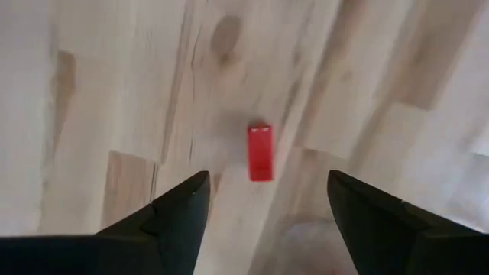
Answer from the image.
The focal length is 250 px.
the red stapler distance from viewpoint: 16.5 centimetres
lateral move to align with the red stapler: left: 0.4 centimetres
